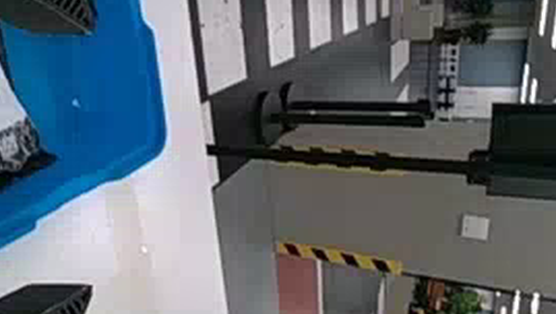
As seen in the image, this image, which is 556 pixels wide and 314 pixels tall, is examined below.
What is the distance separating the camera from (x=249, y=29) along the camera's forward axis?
2390 millimetres

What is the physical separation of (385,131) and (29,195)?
8.667 ft

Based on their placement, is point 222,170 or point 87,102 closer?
point 87,102

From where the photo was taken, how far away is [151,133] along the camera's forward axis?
42.2cm

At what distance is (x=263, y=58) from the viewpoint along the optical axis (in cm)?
258.3

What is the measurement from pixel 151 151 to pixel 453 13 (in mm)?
12417

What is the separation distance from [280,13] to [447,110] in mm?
10207

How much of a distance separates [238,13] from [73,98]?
1.976 m

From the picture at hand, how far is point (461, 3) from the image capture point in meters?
11.248

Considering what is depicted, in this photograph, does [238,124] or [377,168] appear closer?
[377,168]

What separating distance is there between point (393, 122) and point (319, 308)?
2237mm

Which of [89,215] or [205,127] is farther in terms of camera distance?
[205,127]

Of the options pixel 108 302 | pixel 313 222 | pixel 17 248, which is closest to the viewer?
pixel 17 248

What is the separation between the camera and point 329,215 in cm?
268.2

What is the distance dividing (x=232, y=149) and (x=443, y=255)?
1375mm

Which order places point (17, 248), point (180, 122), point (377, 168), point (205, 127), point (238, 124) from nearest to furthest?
point (17, 248) < point (180, 122) < point (377, 168) < point (205, 127) < point (238, 124)

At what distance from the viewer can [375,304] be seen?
6.468 metres

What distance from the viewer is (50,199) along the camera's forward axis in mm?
320

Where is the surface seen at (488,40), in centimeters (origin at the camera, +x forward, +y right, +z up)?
(1129.1, 518.5, 289.1)

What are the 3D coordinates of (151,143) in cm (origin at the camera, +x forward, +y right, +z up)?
(42.2, -12.1, 1.3)

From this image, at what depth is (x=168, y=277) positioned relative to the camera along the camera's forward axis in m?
0.579

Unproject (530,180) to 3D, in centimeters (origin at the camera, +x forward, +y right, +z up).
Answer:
(156.8, 86.0, -8.2)

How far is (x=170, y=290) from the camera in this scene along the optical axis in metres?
0.584
